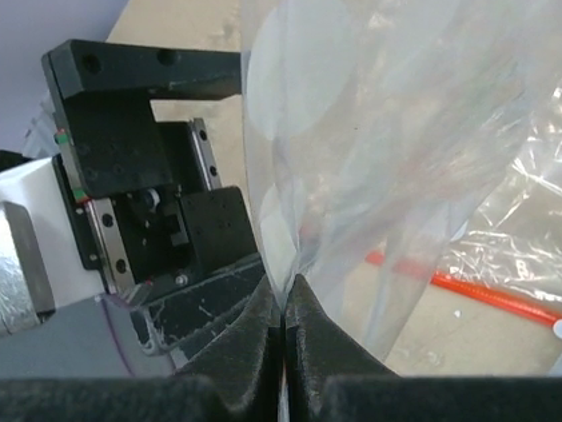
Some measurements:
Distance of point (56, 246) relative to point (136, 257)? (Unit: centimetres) about 3 centimetres
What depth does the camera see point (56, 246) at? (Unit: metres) about 0.21 metres
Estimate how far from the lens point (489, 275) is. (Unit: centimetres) about 43 centimetres
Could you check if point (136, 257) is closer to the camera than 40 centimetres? yes
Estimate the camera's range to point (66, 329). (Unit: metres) about 0.70 metres
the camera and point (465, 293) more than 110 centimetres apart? no
